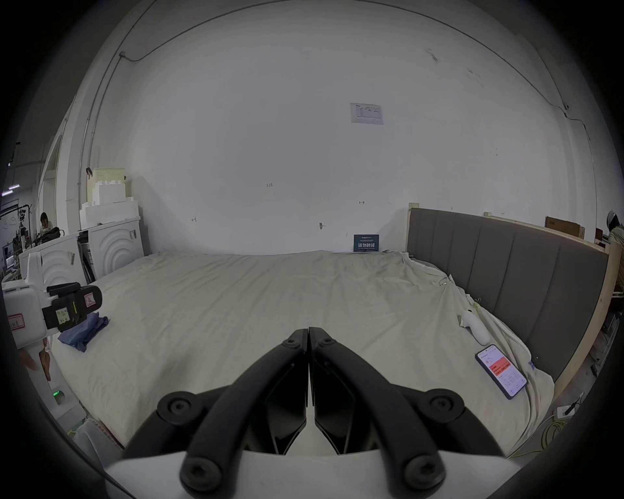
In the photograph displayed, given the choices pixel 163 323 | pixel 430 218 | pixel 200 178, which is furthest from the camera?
pixel 200 178

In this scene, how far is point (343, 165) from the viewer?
3.613 feet

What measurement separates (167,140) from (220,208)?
0.868 meters

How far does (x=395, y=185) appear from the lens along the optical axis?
1111 millimetres

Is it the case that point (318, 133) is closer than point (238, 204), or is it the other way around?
point (318, 133)

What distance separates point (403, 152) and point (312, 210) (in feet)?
2.475

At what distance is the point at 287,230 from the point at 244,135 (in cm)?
74.3

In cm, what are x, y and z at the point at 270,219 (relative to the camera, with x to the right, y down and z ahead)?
(-27.9, -20.7, 121.1)

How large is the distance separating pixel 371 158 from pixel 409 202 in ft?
1.283

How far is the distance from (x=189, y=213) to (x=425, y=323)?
1582mm

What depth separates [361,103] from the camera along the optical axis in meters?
0.971

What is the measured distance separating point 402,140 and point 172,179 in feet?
5.791

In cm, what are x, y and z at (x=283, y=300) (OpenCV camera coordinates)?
(-9.9, 17.2, 61.8)

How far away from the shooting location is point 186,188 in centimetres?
117.5

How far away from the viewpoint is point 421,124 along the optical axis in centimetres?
97.5

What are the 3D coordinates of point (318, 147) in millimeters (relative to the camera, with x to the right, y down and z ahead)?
(43, -667, 1077)

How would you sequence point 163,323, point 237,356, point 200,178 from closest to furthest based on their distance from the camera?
1. point 237,356
2. point 163,323
3. point 200,178

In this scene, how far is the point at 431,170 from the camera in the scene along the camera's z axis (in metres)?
1.061

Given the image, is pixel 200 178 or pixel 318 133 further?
pixel 200 178

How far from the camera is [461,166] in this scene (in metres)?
1.021

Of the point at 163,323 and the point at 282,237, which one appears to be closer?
the point at 163,323

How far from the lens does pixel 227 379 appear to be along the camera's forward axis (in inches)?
11.67

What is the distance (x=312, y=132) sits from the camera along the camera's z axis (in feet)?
3.451
